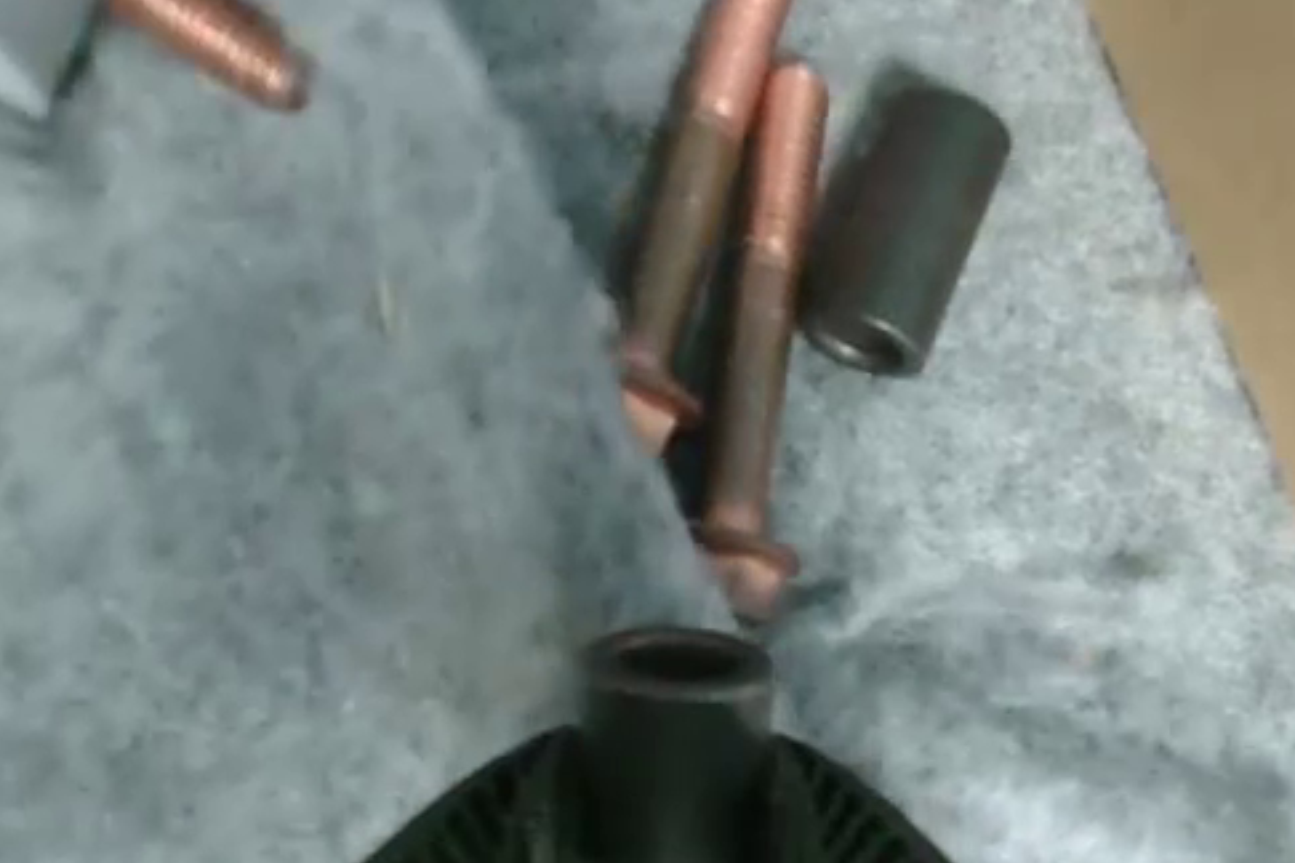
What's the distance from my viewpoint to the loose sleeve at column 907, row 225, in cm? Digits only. 15.6
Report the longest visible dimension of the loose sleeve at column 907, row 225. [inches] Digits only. 1.5
